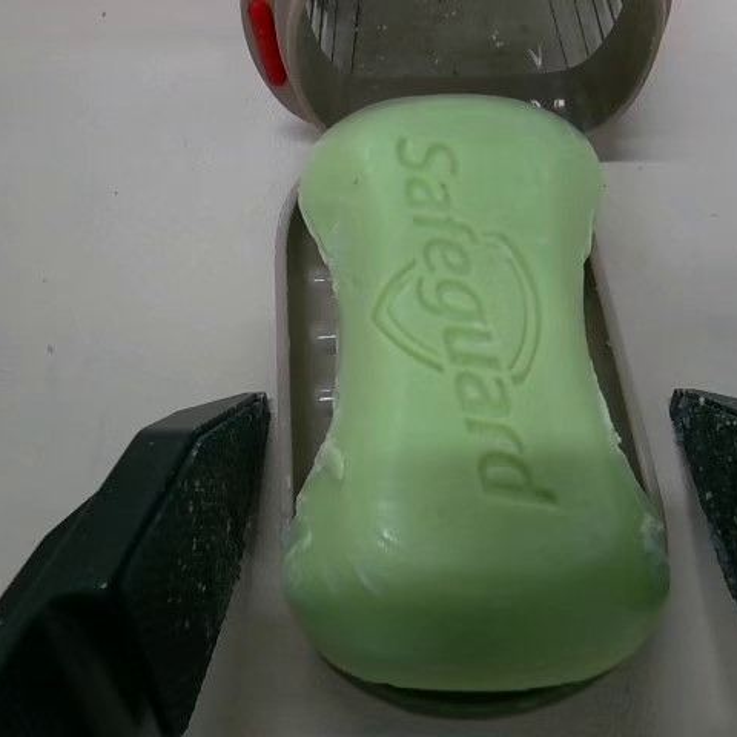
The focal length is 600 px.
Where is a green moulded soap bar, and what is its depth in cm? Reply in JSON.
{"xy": [475, 386], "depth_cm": 8.0}
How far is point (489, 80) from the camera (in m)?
0.132
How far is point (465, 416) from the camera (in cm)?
7.8
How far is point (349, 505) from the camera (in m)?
0.075
